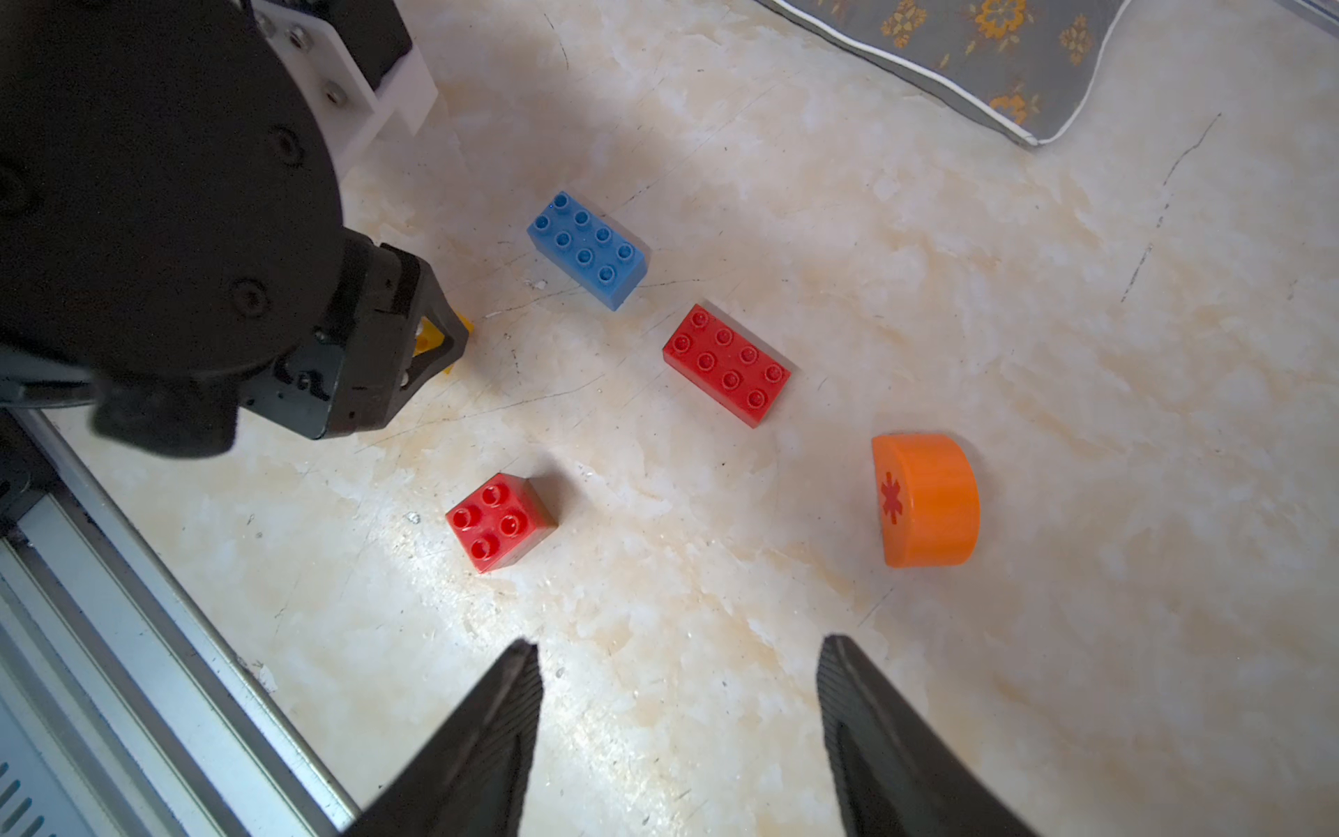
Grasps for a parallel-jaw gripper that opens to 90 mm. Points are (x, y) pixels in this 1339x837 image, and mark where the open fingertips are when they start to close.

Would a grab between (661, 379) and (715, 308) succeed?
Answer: Yes

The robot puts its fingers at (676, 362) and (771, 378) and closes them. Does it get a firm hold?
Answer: No

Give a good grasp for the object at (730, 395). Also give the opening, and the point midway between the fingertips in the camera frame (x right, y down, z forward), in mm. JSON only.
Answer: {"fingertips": [[695, 410], [750, 331]], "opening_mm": 54, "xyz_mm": [28, -22, 267]}

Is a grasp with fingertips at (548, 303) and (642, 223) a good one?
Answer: Yes

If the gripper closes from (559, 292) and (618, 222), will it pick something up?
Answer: Yes

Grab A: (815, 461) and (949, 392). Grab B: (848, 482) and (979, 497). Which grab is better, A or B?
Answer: B

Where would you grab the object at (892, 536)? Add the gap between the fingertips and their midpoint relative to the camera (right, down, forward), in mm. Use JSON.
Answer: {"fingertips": [[840, 520], [983, 458]], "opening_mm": 84, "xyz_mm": [126, 38, 248]}

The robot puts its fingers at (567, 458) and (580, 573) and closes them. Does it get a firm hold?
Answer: No

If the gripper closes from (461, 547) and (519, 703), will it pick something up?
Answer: No

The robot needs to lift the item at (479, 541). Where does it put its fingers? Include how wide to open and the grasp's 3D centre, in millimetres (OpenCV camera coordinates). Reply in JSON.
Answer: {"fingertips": [[509, 465], [513, 582]], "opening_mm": 56, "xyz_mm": [-85, 54, 245]}

